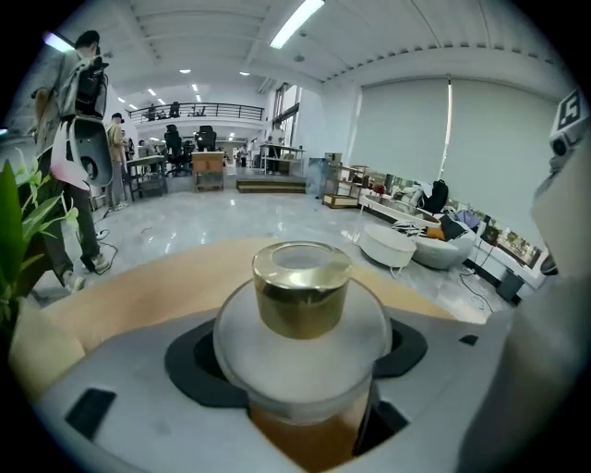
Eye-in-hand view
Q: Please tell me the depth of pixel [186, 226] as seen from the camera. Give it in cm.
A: 110.8
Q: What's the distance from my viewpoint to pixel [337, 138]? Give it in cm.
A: 256.5
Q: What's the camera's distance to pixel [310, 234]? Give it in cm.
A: 127.0
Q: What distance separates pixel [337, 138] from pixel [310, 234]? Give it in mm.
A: 2560
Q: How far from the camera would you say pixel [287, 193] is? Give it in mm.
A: 2756
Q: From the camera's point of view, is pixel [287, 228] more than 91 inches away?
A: Nope
